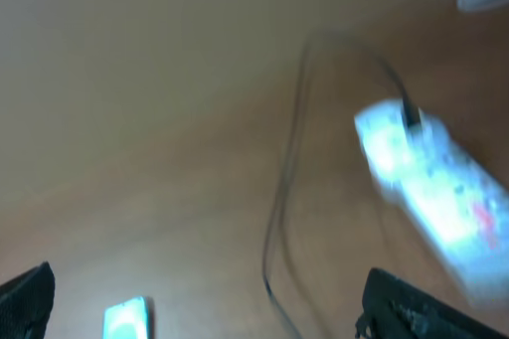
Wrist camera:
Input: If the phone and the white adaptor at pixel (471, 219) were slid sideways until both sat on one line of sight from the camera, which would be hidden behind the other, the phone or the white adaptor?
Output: The phone
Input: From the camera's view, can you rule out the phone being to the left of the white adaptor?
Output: No
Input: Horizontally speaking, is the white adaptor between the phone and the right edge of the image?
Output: Yes
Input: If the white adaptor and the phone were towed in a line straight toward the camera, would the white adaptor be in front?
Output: Yes
